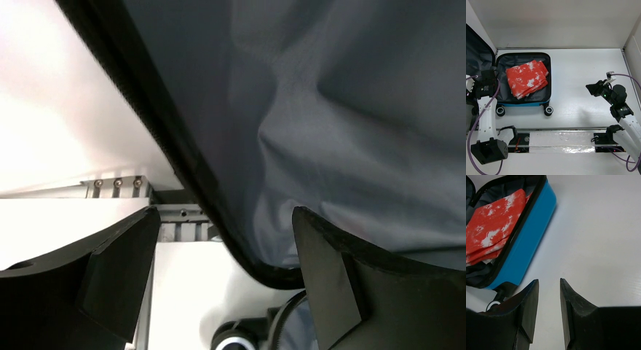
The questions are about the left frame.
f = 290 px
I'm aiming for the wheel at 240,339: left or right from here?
Right.
